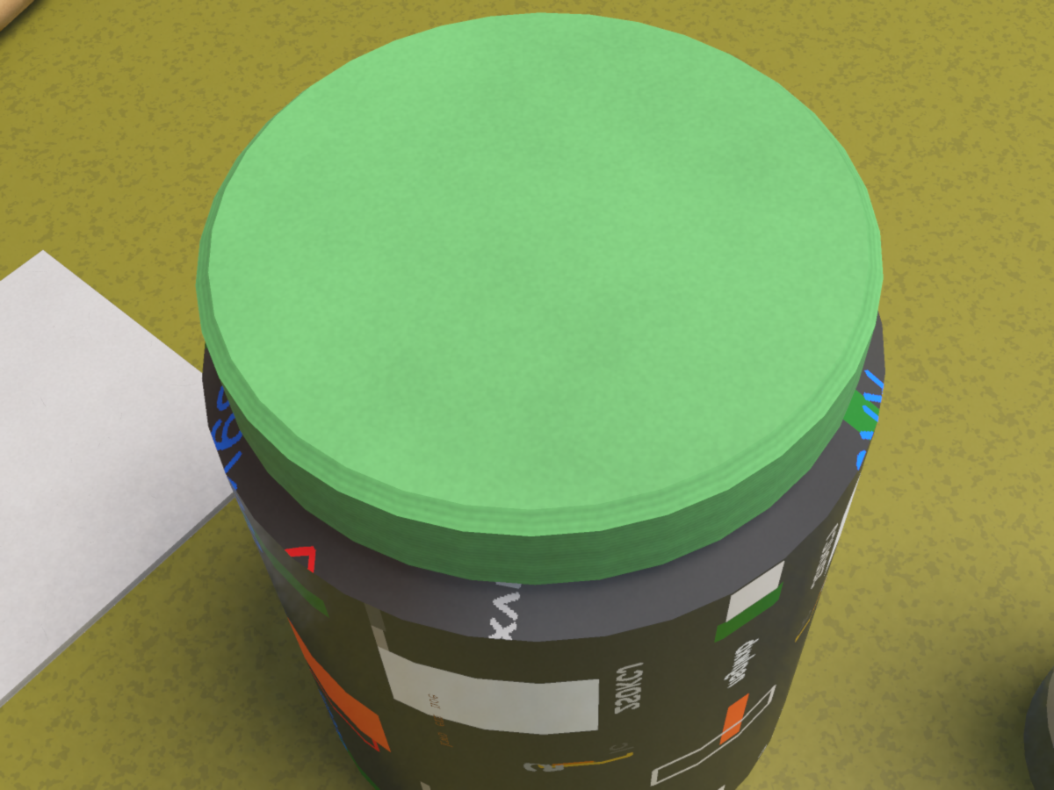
Hey, which is nearer the camera, the surface at (454, 439) or the surface at (435, 156)?
[a] the surface at (435, 156)
[b] the surface at (454, 439)
b
Hey, which is nearer the camera, the jar @ (545, 397) or the surface at (294, 755)?
[a] the jar @ (545, 397)
[b] the surface at (294, 755)
a
Hey, which is nearer the camera, the surface at (417, 473) or the surface at (79, 527)?
[a] the surface at (417, 473)
[b] the surface at (79, 527)
a
How far is the surface at (246, 324) from me, looking through this camera?
[a] 238 mm
[b] 149 mm
b
